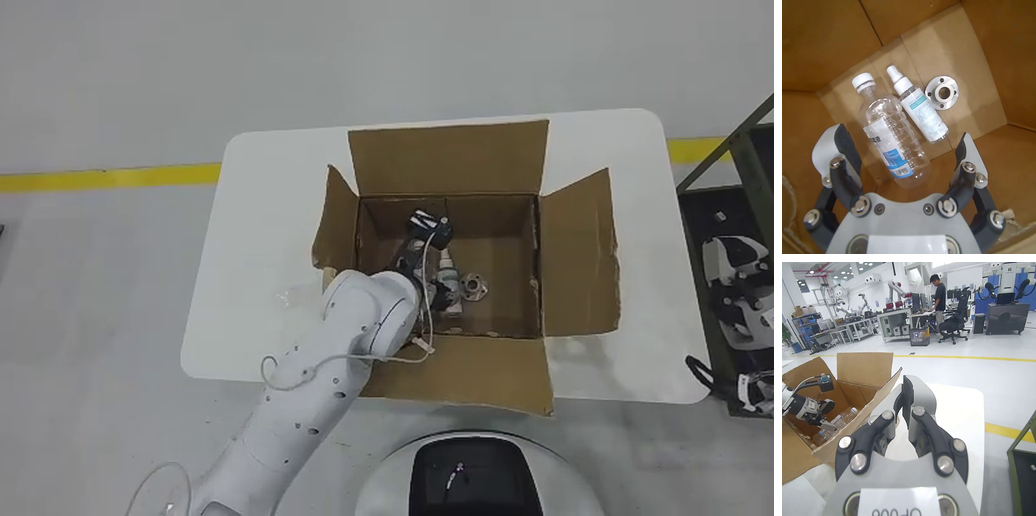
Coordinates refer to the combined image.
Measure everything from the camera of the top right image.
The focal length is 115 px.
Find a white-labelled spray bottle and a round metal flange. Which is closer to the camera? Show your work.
White-labelled spray bottle: pixel (918, 107), depth ≈ 17.5 cm
Round metal flange: pixel (941, 93), depth ≈ 19.7 cm
Depths: 17.5 < 19.7
Closer: white-labelled spray bottle
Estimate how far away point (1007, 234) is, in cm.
7.8
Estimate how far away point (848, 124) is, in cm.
21.7
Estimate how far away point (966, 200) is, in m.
0.062
